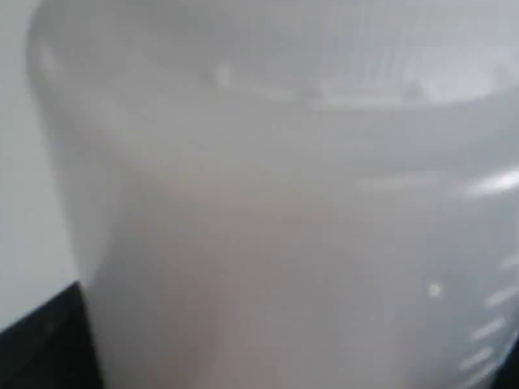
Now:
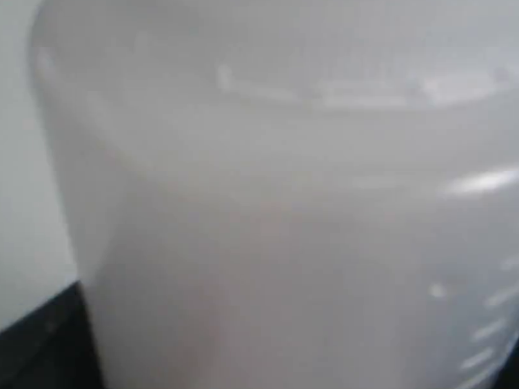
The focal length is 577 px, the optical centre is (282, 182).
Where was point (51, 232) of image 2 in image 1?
[27, 296]
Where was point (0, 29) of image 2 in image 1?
out of view
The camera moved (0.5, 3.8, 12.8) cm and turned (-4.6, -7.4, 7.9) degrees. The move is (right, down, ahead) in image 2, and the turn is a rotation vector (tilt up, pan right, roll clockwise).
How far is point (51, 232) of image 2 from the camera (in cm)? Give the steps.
Same point in image 1: (27, 296)
Lens distortion: small
Corrected for the turn = (27, 296) rotated by (4.6, 7.4, -7.9) degrees = (128, 272)
Shift in x = 128 - 51 = 77 px
Pixels from centre = 128 - 282 = -154 px
Depth = (focal length * move right - pixels from centre * move ahead) / shift = (577 * 0.5 - (-154) * 12.8) / 77 = (288.5 - (-1971.2)) / 77 = 2259.7 / 77 = 29.3 cm
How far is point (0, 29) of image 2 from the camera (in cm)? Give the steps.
Same point in image 1: out of view, so can't triangulate
Estimated depth ~ 39.2 cm
